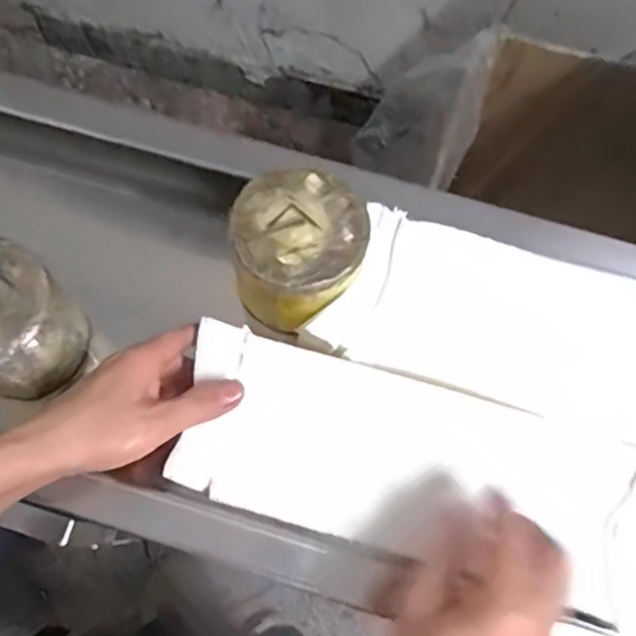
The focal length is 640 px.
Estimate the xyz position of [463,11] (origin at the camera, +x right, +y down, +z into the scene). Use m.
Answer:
(0.261, -0.553, 1.209)

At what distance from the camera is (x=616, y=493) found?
426 mm

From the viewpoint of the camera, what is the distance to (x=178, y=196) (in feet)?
1.852

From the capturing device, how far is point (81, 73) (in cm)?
161.0

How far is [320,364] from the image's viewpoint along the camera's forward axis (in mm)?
450

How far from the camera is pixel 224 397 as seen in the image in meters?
0.412

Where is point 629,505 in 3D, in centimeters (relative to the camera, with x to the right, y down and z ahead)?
(20.3, 12.3, 42.4)

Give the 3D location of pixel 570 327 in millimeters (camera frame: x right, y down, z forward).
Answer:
(174, 7, 454)

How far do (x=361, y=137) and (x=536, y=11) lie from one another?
395 millimetres

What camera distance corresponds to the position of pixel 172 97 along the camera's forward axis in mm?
1597

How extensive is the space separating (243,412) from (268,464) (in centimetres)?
3.9

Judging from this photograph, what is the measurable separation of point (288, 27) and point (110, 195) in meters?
0.607

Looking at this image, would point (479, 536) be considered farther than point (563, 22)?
No

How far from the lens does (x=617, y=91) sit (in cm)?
79.6

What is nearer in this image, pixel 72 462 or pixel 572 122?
pixel 72 462

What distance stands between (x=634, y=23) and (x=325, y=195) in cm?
97.8

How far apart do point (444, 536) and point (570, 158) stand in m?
0.633

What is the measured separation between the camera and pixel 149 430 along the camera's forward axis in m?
0.375

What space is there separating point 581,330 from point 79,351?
367 mm

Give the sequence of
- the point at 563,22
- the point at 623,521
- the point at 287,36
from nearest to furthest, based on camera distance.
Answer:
1. the point at 623,521
2. the point at 563,22
3. the point at 287,36

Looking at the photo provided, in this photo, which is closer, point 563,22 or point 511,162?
point 511,162

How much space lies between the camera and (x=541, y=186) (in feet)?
2.928

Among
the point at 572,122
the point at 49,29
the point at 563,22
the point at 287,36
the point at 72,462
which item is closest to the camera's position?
the point at 72,462
